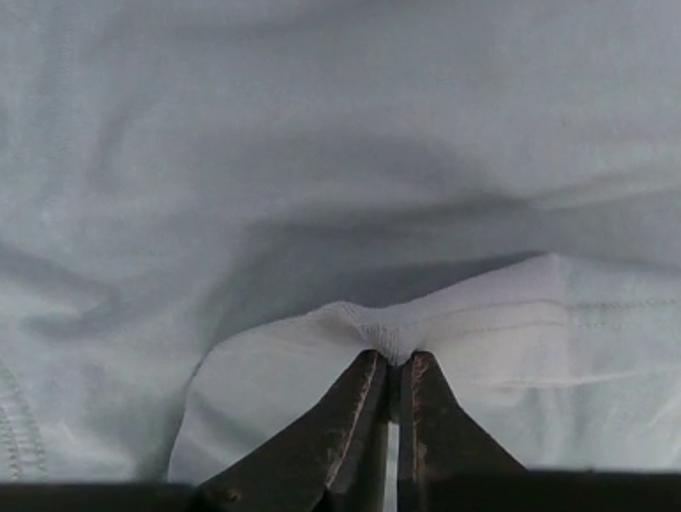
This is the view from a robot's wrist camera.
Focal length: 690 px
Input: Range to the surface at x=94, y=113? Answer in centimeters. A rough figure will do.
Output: The camera is separated from the surface at x=94, y=113 by 20cm.
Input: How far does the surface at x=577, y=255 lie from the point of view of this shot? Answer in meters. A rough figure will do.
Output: The surface at x=577, y=255 has a depth from the camera of 0.24m.
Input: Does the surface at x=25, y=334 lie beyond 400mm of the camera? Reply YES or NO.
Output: NO.
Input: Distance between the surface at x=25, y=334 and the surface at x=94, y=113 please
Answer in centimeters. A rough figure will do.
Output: The straight-line distance between the surface at x=25, y=334 and the surface at x=94, y=113 is 7cm.
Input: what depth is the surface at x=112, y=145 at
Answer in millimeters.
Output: From the viewpoint of this photo, the surface at x=112, y=145 is 203mm away.
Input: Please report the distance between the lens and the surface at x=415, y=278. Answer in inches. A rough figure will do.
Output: Relative to the camera, the surface at x=415, y=278 sits at a depth of 9in.
